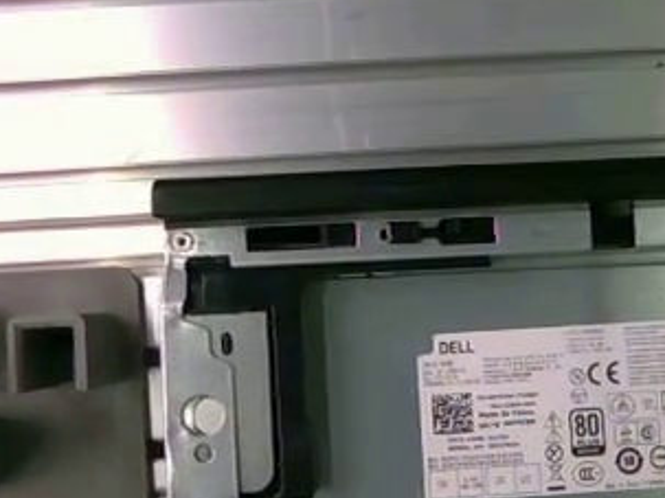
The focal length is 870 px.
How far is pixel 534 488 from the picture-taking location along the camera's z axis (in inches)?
8.40

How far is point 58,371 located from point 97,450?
40 millimetres

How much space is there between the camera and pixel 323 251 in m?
0.211

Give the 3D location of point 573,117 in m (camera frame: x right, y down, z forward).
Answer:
(0.106, -0.058, 0.377)

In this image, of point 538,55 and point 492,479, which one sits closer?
point 492,479

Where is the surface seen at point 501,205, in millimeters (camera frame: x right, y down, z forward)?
(41, -11, 208)

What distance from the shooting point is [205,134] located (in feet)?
1.266

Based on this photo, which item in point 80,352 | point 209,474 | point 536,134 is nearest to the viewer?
point 209,474

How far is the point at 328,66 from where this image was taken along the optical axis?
0.385 metres

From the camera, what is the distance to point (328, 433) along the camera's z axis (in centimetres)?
21.7

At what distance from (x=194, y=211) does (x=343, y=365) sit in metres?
0.052

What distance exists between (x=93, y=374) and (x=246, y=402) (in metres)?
0.155

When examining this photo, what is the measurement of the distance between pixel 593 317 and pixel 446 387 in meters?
0.041

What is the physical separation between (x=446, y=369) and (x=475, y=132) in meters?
0.185

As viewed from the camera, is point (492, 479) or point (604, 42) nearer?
point (492, 479)

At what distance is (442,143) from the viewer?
38.0 cm

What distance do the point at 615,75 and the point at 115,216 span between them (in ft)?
0.747

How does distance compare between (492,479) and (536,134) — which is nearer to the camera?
(492,479)

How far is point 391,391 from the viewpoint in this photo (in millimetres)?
217

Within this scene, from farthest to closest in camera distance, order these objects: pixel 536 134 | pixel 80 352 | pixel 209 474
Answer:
1. pixel 536 134
2. pixel 80 352
3. pixel 209 474

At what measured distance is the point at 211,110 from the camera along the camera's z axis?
0.387m

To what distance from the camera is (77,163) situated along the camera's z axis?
389 millimetres

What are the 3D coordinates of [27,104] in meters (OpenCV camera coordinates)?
(-0.132, -0.063, 0.392)
